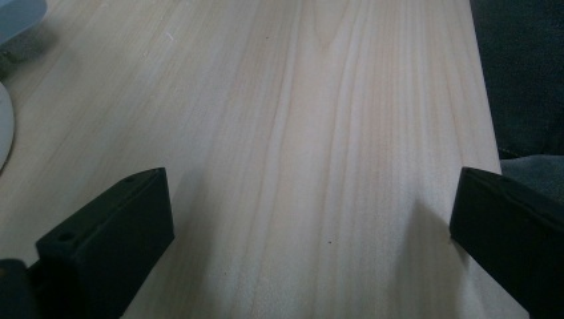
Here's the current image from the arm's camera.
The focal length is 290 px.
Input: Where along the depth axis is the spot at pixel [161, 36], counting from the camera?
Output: 5.5 inches
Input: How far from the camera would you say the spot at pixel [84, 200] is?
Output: 4.0 inches
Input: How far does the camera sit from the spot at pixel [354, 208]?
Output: 4.1 inches
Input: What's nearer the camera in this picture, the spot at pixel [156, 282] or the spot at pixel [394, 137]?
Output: the spot at pixel [156, 282]
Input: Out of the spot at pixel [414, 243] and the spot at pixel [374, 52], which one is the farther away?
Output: the spot at pixel [374, 52]
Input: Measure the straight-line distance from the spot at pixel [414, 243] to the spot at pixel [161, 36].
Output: 5.7 inches
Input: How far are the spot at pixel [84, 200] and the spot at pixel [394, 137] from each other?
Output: 4.7 inches
